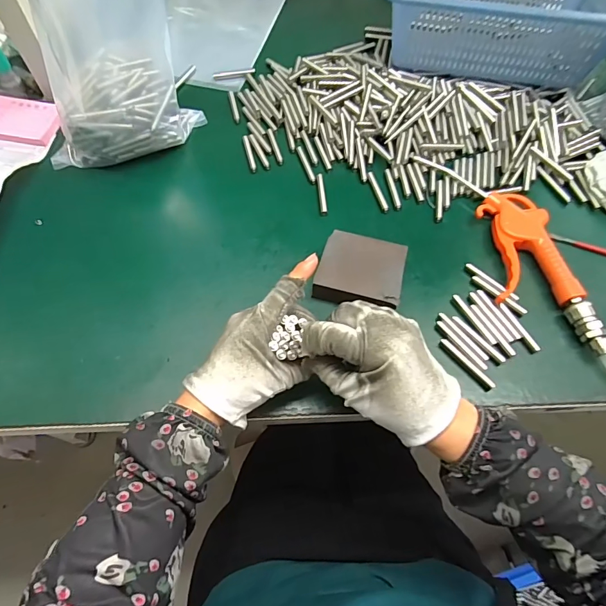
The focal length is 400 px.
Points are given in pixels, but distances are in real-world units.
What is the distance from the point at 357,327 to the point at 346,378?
3.9 centimetres

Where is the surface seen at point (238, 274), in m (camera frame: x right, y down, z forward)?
(-0.066, -0.029, 0.411)

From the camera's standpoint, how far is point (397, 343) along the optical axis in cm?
27.3

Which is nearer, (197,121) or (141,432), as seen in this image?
(141,432)

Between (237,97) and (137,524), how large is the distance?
0.512m

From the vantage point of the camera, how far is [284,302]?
314 millimetres

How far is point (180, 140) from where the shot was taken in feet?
1.612

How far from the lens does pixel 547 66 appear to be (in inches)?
21.08

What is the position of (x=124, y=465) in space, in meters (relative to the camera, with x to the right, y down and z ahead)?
(-0.122, 0.111, 0.269)

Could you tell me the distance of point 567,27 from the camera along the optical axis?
1.593 feet

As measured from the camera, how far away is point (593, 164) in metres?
0.482

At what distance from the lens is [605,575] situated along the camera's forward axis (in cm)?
26.2

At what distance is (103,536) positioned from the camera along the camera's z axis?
0.792ft

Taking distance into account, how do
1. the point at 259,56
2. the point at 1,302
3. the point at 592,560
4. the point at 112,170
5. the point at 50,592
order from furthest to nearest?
the point at 259,56, the point at 112,170, the point at 1,302, the point at 592,560, the point at 50,592

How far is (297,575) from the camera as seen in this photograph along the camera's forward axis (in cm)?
39.5

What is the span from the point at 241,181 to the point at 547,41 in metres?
0.407

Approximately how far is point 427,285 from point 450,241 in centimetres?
6.9

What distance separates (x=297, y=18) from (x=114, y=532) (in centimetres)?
72.5

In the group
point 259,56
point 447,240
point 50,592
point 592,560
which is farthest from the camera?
point 259,56

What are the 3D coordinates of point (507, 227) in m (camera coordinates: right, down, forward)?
(0.212, -0.078, 0.430)

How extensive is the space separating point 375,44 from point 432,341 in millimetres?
480

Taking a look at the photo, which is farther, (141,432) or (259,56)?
(259,56)

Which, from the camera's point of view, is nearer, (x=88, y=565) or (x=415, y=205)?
(x=88, y=565)
